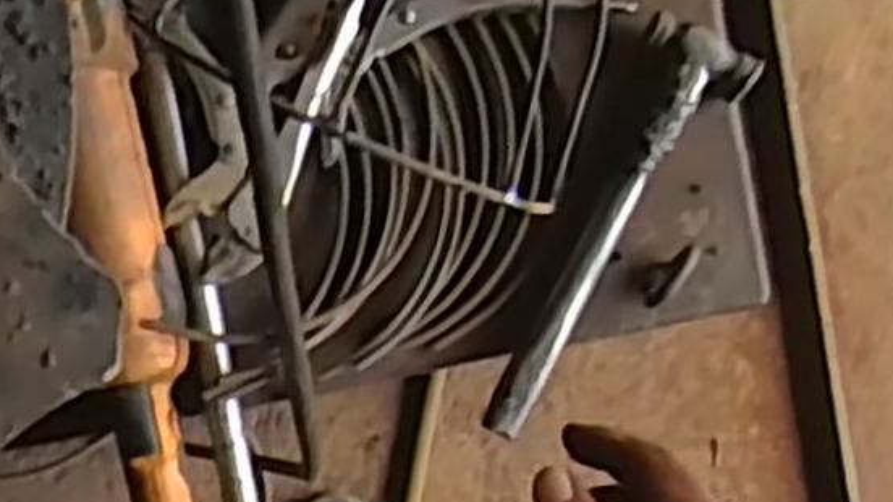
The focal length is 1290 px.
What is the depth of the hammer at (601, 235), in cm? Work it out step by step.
Edge pixels: (719, 34), (515, 437)
Physical size parallel to the image plane ≈ 23.5 cm
Apparent size = √((719 − 515)² + (437 − 34)²) = 452 px
Depth = focal length × physical size ÷ apparent size = 1290 × 23.5 ÷ 452 = 67.1 cm
